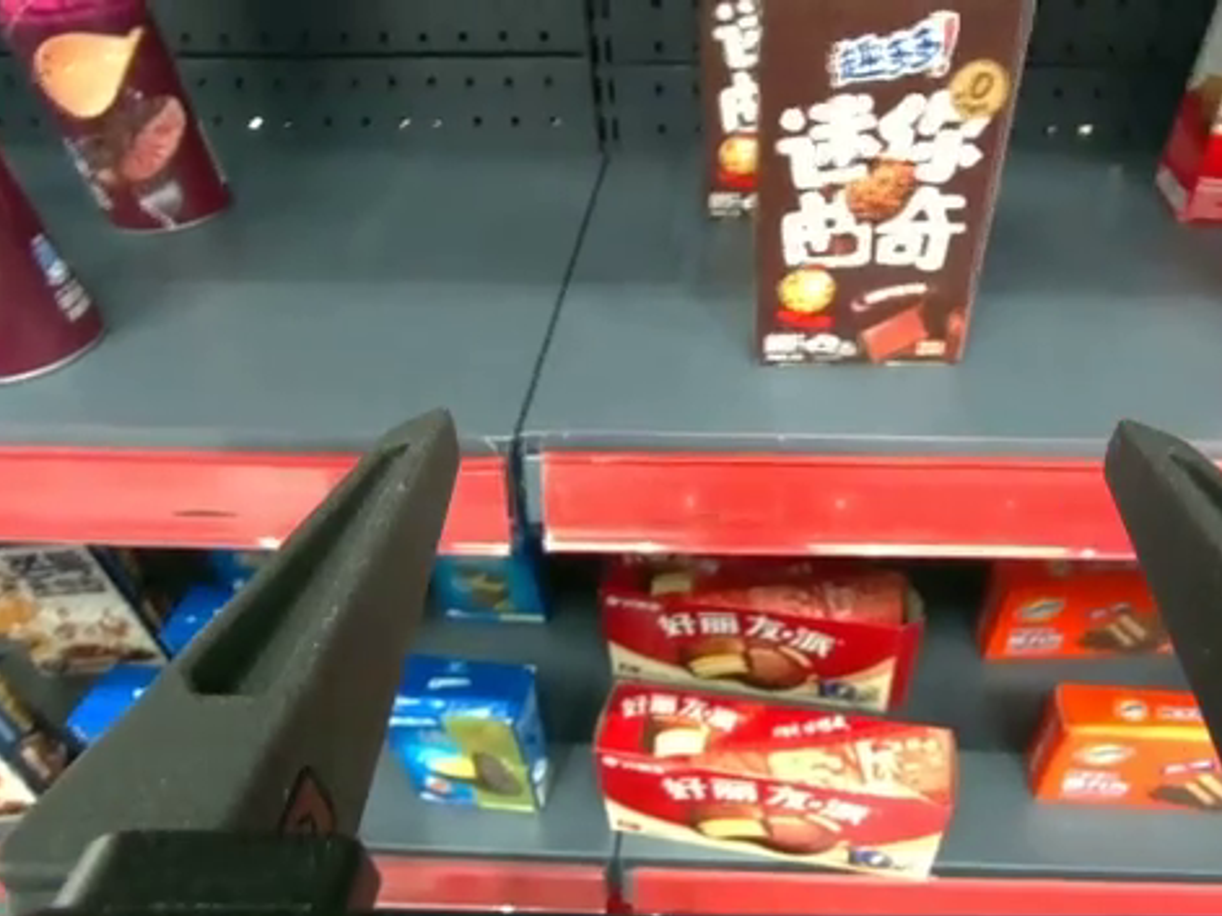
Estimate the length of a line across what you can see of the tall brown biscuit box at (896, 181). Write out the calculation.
Physical size ≈ 9.0 cm
Edge pixels: (758, 181), (994, 181)
Size in pixels = 994 - 758 = 236 px
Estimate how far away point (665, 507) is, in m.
0.34
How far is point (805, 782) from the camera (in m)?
0.55
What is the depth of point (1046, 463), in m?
0.34
